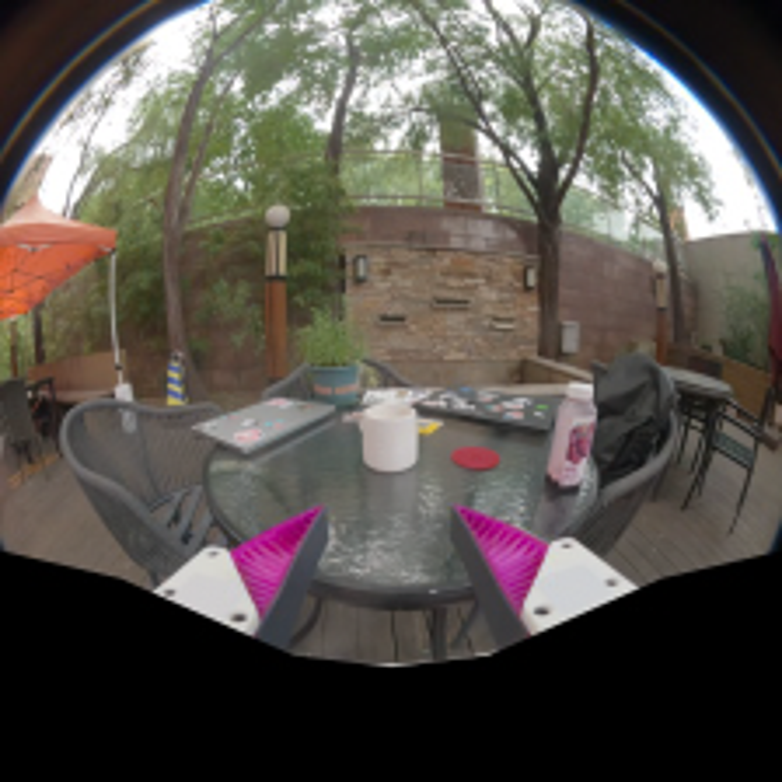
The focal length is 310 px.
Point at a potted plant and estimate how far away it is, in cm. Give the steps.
Position in the image: (333, 347)
Edges: (301, 356), (361, 356)
Apparent size = 361 - 301 = 60 px
Actual size ≈ 16.8 cm
Distance from the camera = focal length · actual size / apparent size = 310 · 16.8 / 60 = 86.8 cm
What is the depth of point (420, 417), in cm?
76.6
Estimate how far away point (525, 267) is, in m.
3.374
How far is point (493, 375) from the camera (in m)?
3.685
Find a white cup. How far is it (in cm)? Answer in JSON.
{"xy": [389, 434], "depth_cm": 48.1}
